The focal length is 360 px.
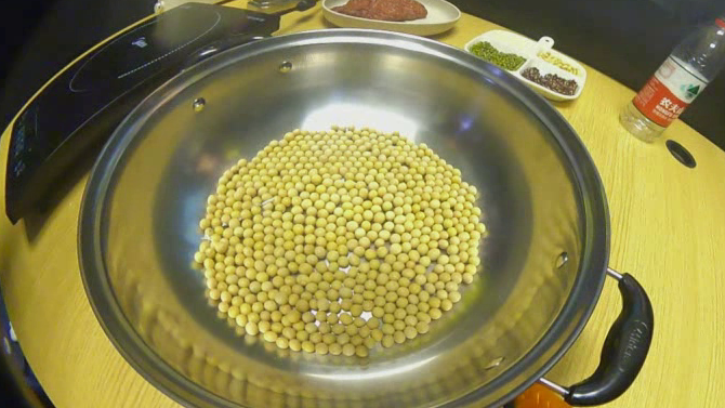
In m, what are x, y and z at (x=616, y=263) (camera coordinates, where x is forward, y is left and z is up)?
(0.196, -0.177, -0.047)

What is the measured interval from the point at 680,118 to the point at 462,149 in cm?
47.6

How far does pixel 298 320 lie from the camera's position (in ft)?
0.520

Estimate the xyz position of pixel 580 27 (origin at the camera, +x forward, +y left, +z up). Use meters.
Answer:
(0.404, -0.301, 0.330)

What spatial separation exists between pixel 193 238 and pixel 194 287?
1.26 inches

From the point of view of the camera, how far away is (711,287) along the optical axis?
17.3cm

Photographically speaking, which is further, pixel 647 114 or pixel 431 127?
pixel 647 114

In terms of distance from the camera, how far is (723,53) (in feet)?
0.623

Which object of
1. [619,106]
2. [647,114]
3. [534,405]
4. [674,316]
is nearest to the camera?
[534,405]

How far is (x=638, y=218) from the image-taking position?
0.226 metres

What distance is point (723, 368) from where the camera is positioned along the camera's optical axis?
123 millimetres

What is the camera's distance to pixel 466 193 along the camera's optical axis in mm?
202

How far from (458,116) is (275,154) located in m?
0.121

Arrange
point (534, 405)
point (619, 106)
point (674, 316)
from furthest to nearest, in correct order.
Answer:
point (619, 106), point (674, 316), point (534, 405)

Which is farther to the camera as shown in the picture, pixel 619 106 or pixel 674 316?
pixel 619 106

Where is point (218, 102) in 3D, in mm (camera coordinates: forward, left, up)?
(210, 101, 74)

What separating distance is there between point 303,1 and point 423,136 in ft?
1.198

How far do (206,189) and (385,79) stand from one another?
140mm

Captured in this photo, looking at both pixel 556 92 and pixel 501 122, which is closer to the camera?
pixel 501 122

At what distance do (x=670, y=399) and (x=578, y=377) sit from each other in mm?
79

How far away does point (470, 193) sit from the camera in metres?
0.201

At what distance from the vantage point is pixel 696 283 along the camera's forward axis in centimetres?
17.8

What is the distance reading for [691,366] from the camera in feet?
0.433
